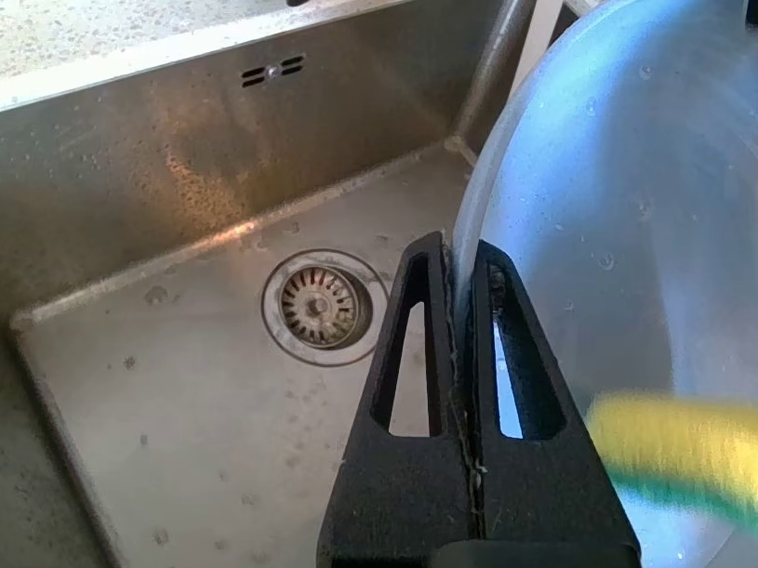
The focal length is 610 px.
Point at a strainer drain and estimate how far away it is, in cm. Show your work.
Location: (324, 289)
Endpoints: (306, 360), (337, 252)
Size in the image = sqrt((337 - 306)^2 + (360 - 252)^2) = 112 px
True size ≈ 10.5 cm
Depth = focal length * true size / size in the image = 610 * 10.5 / 112 = 57.2 cm
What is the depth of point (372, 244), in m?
0.572
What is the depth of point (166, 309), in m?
0.500
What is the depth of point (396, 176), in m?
0.606
